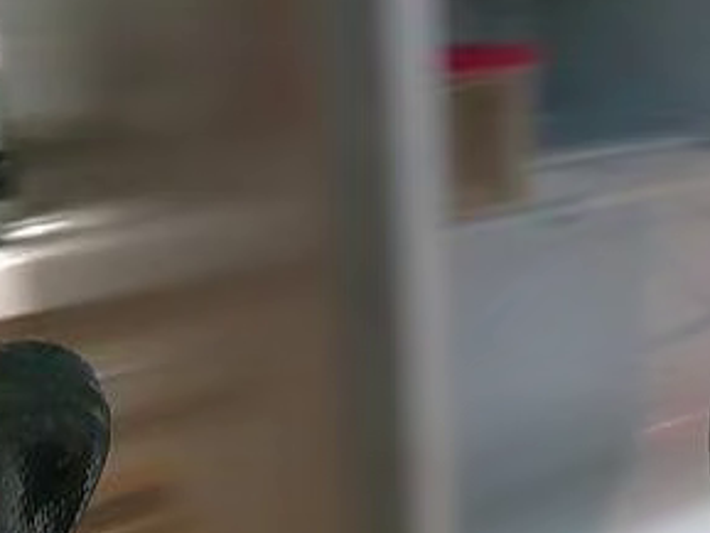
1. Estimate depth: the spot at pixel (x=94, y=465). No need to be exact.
10 cm
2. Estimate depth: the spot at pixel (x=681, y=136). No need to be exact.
54 cm
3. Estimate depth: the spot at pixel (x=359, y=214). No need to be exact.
24 cm
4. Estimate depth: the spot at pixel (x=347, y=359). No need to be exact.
25 cm
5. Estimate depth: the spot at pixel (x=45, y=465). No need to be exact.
9 cm
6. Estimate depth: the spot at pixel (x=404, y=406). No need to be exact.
25 cm
